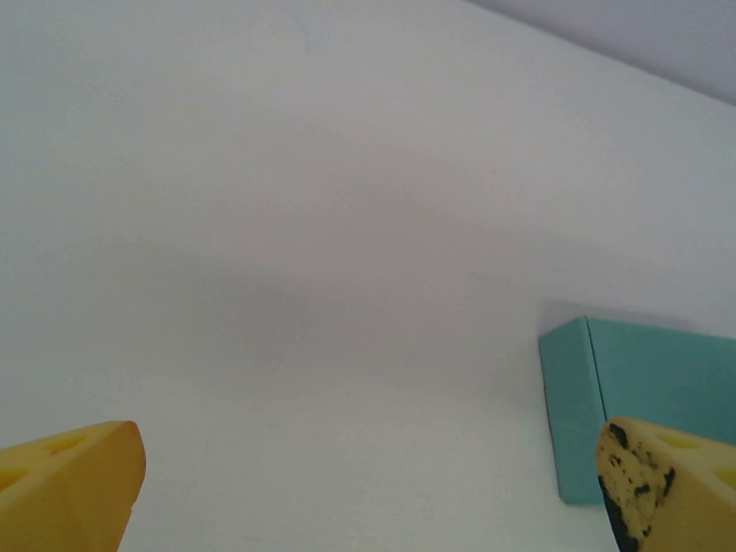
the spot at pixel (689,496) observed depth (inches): 2.7
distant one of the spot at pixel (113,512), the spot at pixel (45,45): spot at pixel (45,45)
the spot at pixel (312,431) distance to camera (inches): 9.4
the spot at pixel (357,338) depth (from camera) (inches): 10.5
